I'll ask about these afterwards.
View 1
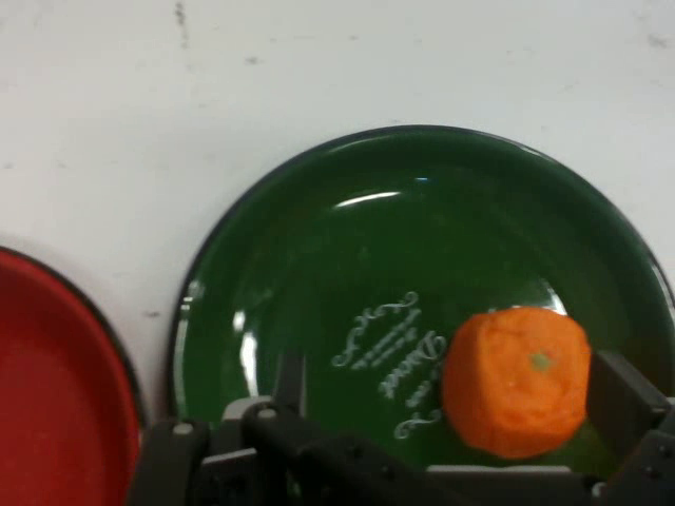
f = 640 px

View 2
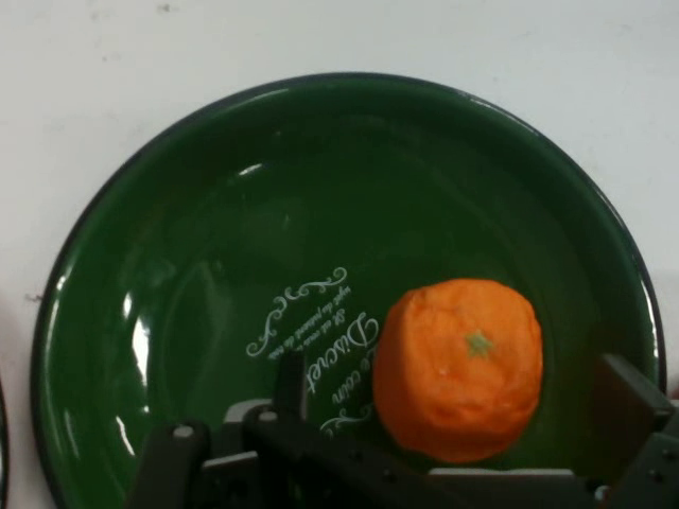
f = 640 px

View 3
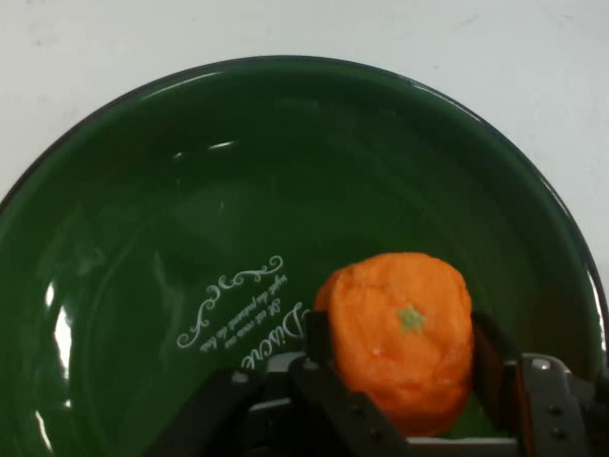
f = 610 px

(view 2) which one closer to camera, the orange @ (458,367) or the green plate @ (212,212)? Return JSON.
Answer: {"answer": "orange"}
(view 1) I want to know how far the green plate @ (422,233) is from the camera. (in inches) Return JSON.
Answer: {"answer_in": 12.8}
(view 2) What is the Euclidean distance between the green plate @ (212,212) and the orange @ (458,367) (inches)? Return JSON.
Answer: {"answer_in": 5.0}
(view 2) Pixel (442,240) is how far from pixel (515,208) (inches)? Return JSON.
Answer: {"answer_in": 1.3}
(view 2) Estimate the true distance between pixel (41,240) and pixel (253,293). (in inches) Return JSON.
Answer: {"answer_in": 3.9}
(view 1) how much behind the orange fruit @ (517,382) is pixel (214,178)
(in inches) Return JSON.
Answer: {"answer_in": 3.9}
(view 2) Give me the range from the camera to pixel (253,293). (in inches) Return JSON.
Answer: {"answer_in": 10.4}
